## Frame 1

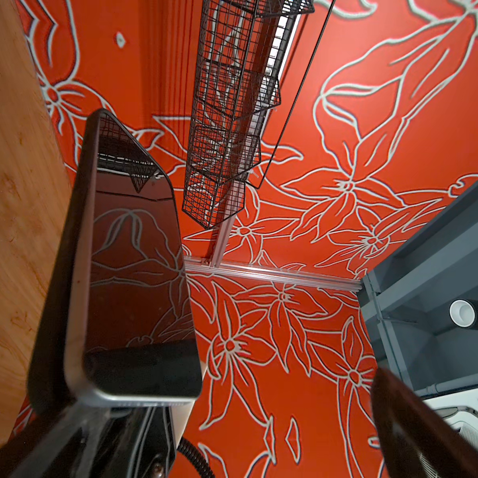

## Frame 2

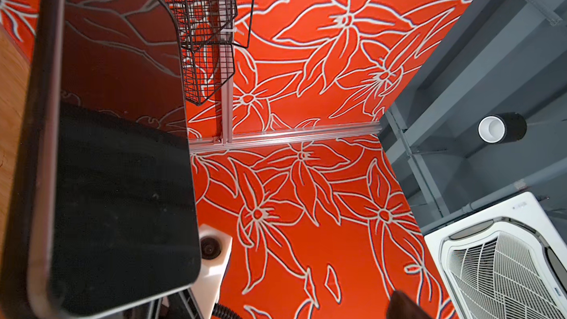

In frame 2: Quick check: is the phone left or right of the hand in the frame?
Left

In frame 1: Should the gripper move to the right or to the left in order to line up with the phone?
Left

